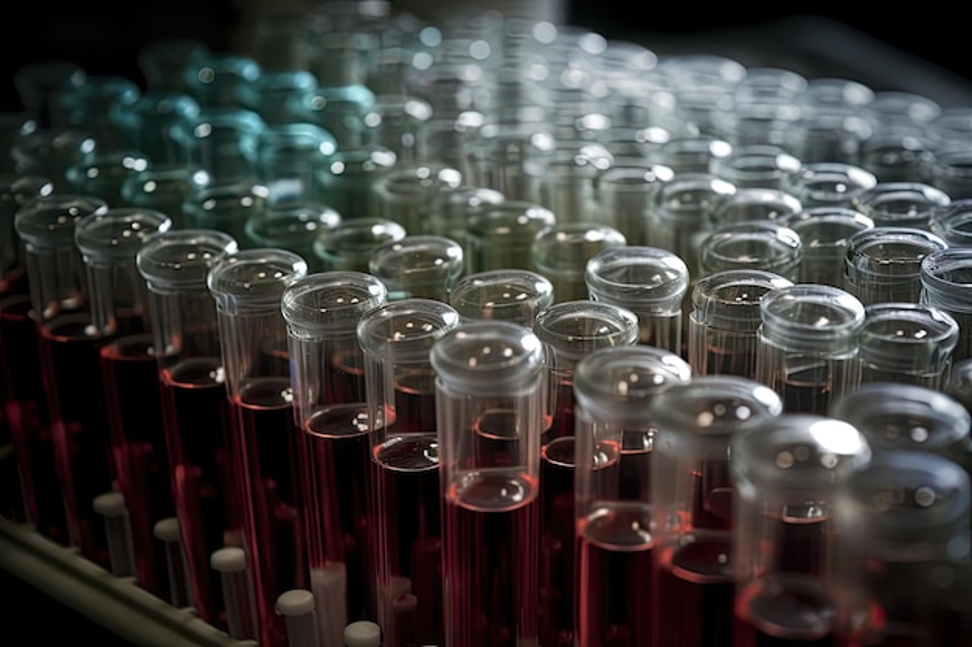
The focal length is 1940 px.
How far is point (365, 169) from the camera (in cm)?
44.1
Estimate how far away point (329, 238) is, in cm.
39.8
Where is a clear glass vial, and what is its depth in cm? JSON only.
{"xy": [809, 345], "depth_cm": 32.7}
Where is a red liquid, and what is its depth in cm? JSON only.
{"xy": [201, 472], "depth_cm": 38.2}
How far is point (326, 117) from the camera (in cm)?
48.9
